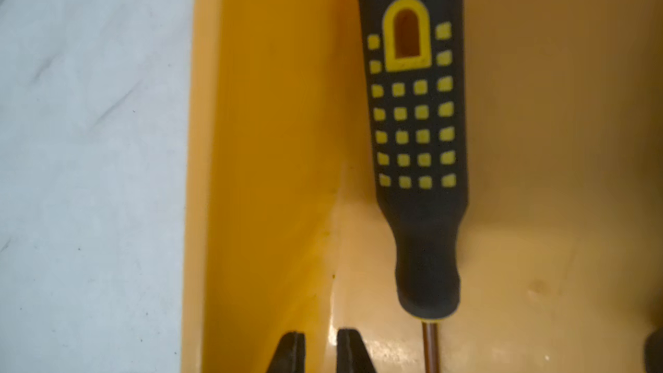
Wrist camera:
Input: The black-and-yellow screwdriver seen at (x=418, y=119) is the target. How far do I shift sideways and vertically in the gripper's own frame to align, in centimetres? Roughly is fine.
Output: You'd move 2 centimetres to the right and 6 centimetres up.
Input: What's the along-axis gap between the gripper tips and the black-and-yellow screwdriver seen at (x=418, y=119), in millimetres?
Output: 18 millimetres from the fingertips.
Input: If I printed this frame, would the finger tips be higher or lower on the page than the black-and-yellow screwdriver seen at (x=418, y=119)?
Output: The finger tips are lower in the frame.
